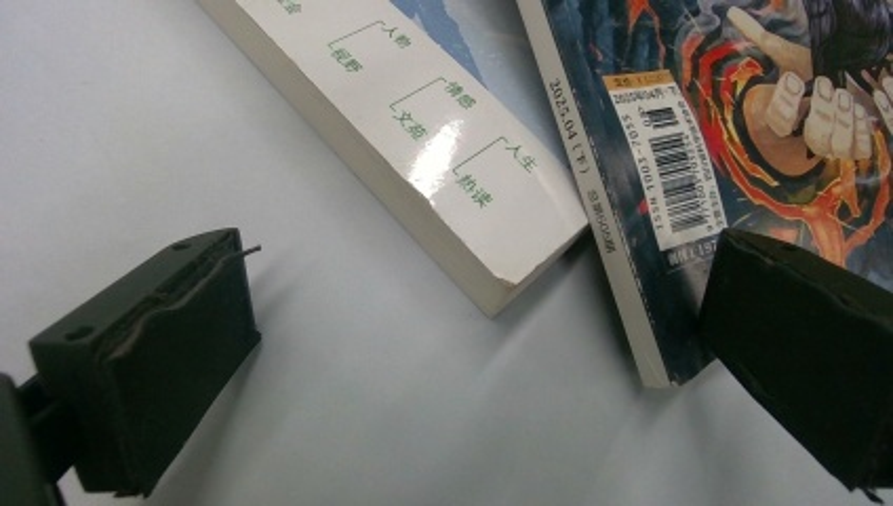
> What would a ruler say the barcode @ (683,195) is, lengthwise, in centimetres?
2.1 centimetres.
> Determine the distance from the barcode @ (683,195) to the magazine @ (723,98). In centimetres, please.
3.0 centimetres.
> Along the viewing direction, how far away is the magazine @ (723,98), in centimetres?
10.8 centimetres.
